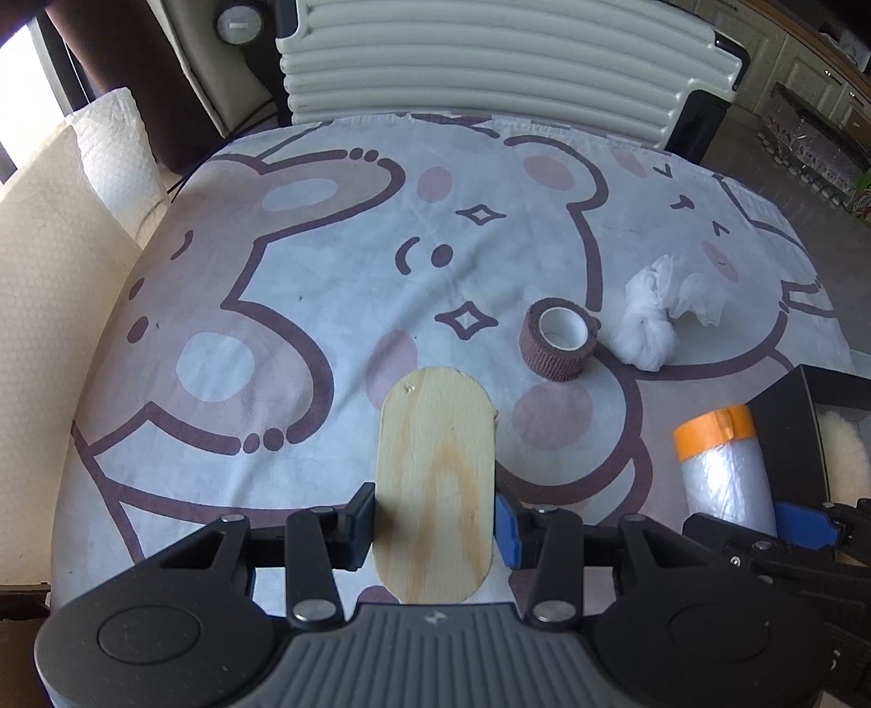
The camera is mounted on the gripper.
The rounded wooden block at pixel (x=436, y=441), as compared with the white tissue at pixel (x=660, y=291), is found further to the left in the image.
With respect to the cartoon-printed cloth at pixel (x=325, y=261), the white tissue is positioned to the right in the frame.
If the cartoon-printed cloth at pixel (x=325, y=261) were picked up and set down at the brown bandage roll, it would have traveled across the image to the right.
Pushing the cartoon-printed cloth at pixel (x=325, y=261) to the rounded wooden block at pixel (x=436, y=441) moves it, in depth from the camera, closer
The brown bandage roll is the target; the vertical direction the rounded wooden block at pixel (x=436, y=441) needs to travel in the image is up.
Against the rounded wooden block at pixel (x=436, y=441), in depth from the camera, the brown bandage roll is farther.
